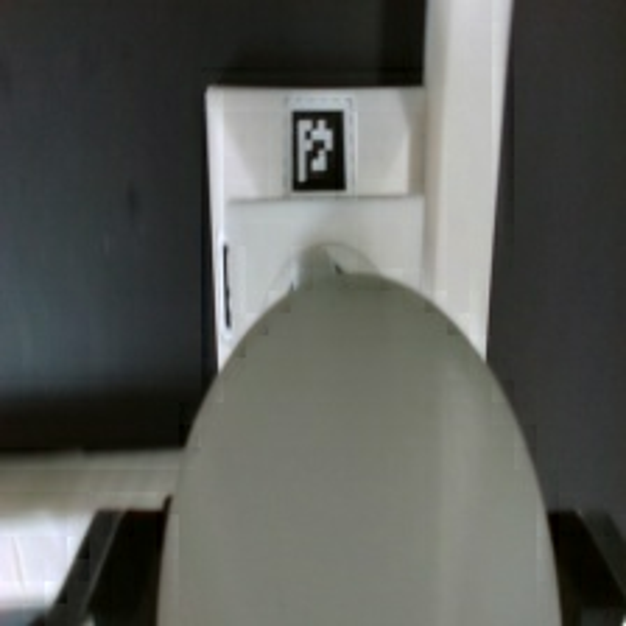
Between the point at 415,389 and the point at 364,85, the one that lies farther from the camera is the point at 364,85.
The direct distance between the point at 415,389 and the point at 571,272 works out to 15.8 cm.
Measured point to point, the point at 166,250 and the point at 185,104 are 3.6 cm apart.
